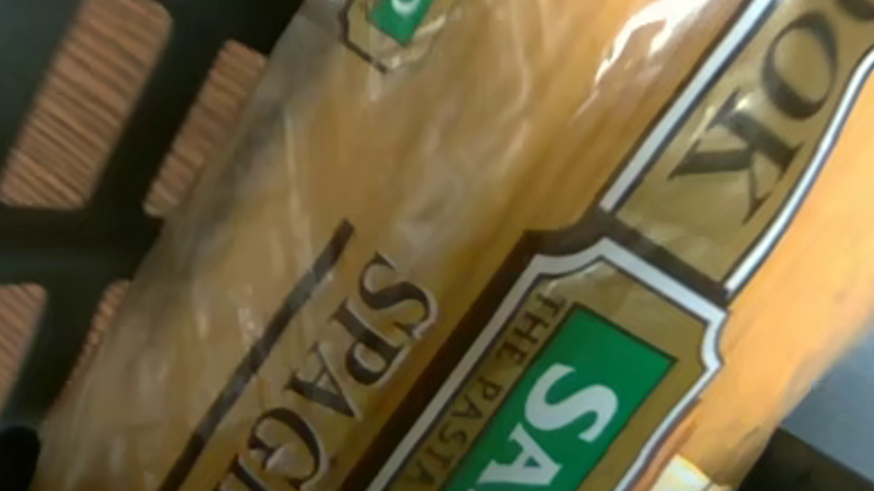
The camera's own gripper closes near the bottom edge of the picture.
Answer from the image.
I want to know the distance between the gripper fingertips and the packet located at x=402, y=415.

roughly 29 millimetres

